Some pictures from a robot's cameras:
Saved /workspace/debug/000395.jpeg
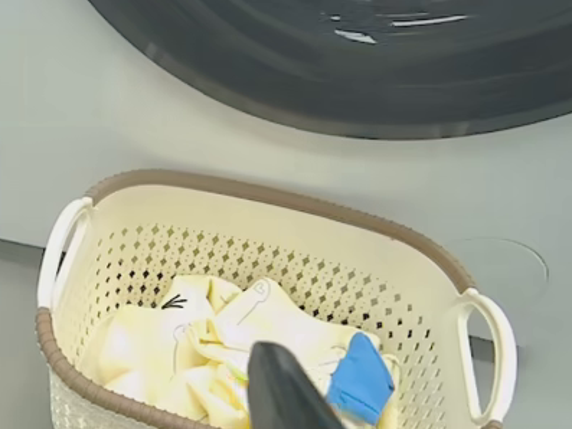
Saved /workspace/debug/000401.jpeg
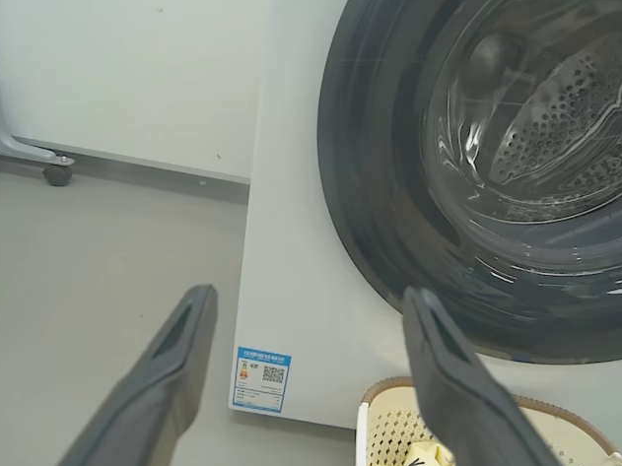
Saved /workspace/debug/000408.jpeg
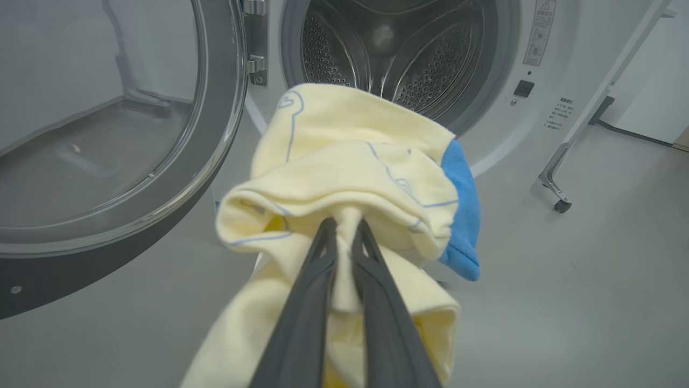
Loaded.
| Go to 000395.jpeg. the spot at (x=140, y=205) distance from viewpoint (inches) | 21.5 |
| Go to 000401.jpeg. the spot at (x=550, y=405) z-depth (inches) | 22.6 |
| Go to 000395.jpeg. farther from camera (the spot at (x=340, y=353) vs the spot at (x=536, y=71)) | spot at (x=340, y=353) |
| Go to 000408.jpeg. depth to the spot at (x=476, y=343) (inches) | 21.8 |
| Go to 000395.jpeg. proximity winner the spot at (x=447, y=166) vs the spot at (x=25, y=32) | spot at (x=25, y=32) |
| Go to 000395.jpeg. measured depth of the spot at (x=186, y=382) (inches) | 19.1 |
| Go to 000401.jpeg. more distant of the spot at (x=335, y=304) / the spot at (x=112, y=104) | spot at (x=112, y=104) |
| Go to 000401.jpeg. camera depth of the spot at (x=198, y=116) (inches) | 42.3 |
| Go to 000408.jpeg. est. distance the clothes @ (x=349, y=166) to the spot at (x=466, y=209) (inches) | 2.9 |
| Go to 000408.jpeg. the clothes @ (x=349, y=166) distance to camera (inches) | 4.2 |
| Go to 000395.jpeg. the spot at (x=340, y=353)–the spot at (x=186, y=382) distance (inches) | 5.1 |
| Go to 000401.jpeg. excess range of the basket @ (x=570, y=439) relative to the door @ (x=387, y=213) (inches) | 4.0 |
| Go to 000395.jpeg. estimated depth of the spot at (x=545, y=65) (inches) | 18.1 |
